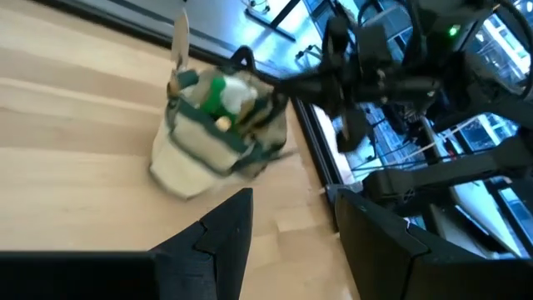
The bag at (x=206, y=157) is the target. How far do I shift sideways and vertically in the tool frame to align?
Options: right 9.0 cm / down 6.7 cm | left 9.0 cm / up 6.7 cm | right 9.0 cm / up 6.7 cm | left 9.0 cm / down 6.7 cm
left 9.0 cm / down 6.7 cm
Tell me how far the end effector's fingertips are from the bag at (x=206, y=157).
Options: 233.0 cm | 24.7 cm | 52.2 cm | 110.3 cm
24.7 cm
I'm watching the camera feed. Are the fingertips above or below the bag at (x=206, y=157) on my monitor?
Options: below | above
below
